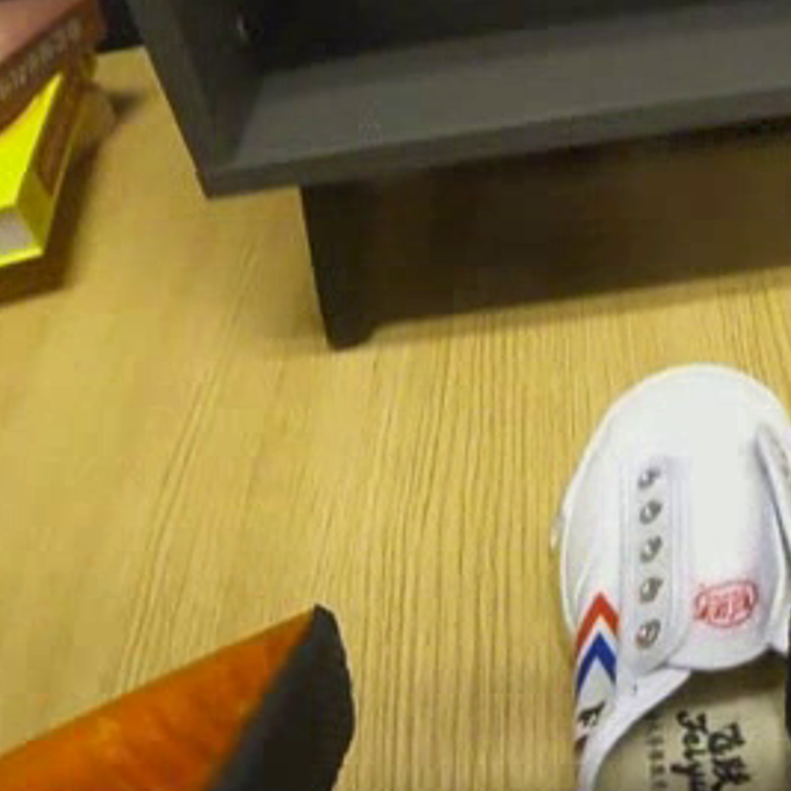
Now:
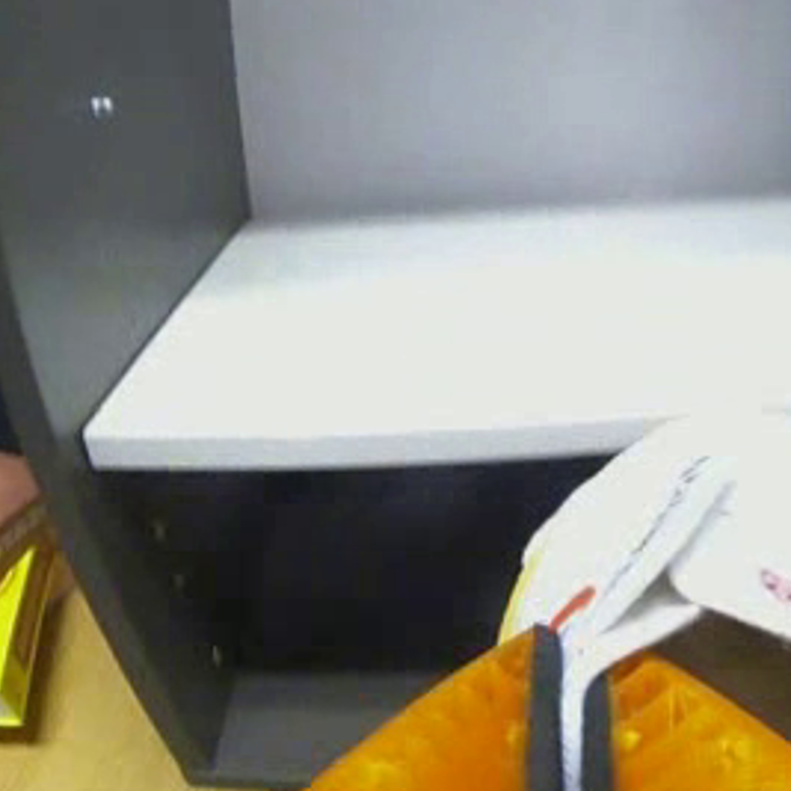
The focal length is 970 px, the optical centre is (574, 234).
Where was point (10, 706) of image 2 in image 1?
[30, 233]
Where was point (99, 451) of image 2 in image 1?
out of view
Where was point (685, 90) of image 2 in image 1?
out of view
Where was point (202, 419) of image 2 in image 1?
out of view
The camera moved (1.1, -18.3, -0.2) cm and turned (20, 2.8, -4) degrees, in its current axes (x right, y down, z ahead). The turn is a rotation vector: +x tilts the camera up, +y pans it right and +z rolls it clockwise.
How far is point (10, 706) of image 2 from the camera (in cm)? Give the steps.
Match in image 1: (30, 233)
Lens distortion: too large to triangulate
Estimated depth: about 41.7 cm
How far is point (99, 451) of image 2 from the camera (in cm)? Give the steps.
Match in image 1: out of view, so can't triangulate
Estimated depth: about 28.4 cm
